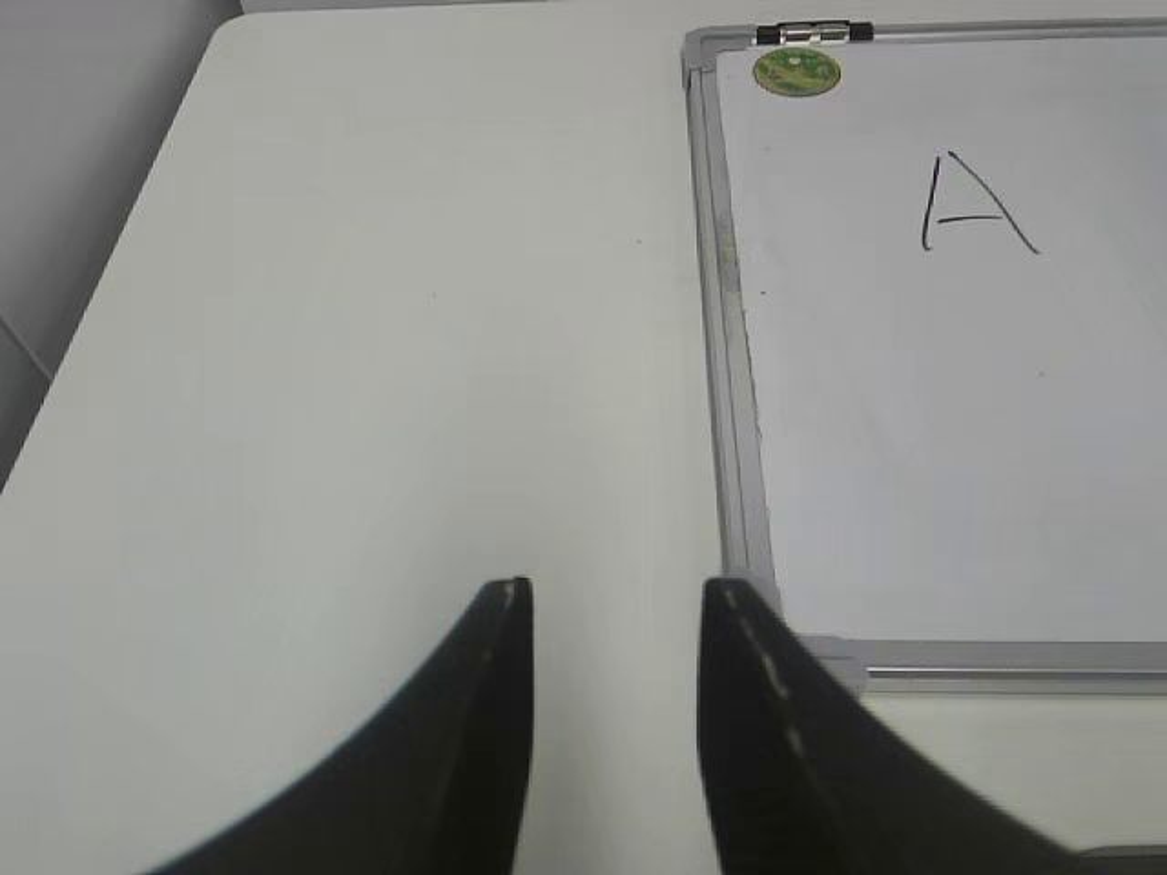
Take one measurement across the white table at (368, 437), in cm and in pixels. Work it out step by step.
Actual size ≈ 32.7 cm
Edge pixels: (30, 437), (708, 437)
Size in the image = 708 − 30 = 678 px
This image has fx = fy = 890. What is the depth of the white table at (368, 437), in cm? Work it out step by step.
Depth = focal length × actual size / size in the image = 890 × 32.7 / 678 = 42.9 cm
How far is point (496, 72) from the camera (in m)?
0.621
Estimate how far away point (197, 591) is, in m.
0.383
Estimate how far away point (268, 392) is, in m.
0.451
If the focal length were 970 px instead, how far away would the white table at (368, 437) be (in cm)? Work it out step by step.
Depth = focal length × actual size / size in the image = 970 × 32.7 / 678 = 46.8 cm
